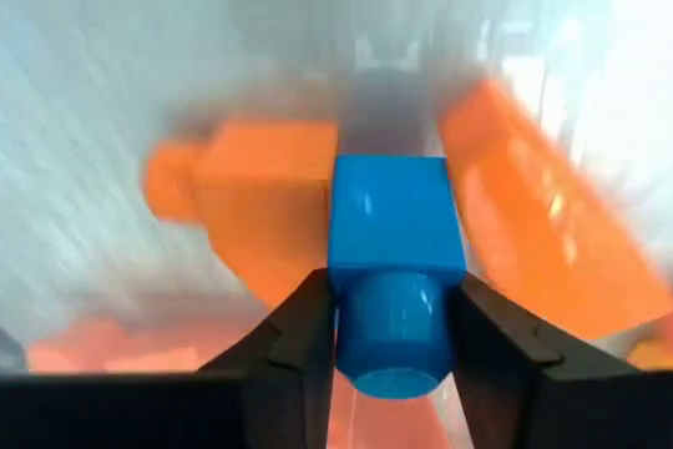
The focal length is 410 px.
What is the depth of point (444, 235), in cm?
9.6
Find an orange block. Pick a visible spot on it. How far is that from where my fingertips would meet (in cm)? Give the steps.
Where the fingertips would meet: at (384, 293), depth ≈ 10.9 cm
Orange block: at (556, 251), depth ≈ 12.0 cm
Ahead = object depth - fingertip depth = 12.0 - 10.9 = 1.1 cm
Right of the fingertips ≈ 5.3 cm
Down from the fingertips ≈ -1.0 cm
Distance = √(ahead² + right² + down²) = √(1.1² + 5.3² + (-1.0)²) = 5.5 cm
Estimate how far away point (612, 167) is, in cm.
13.5
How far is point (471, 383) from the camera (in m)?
0.08
